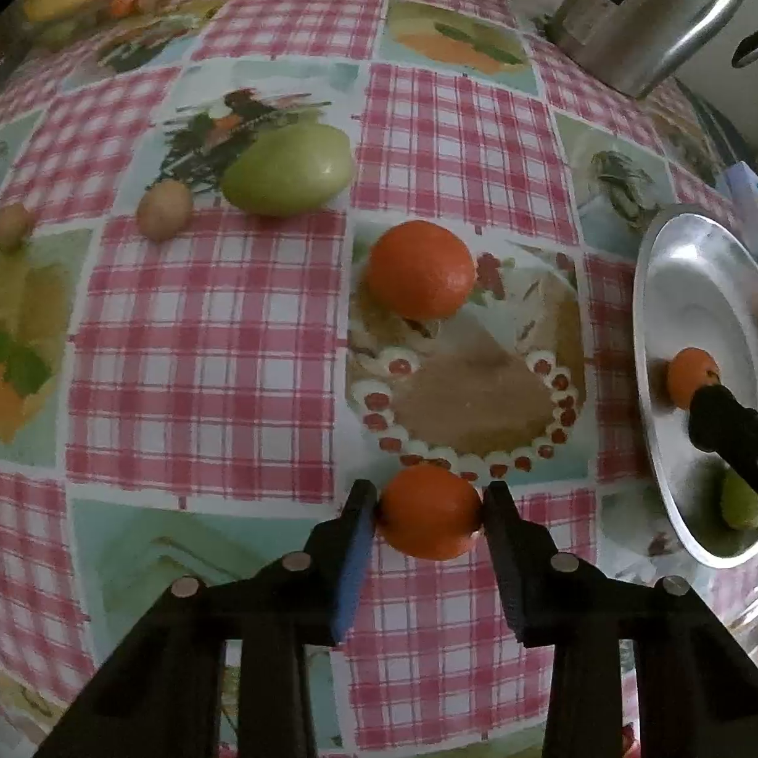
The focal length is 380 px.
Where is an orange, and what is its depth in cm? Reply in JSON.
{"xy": [427, 509], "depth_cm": 11.3}
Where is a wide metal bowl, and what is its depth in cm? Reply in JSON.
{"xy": [701, 291], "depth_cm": 20.9}
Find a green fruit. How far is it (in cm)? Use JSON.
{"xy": [296, 166], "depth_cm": 11.4}
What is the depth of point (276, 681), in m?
0.04
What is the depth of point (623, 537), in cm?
16.6
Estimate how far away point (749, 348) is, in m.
0.22
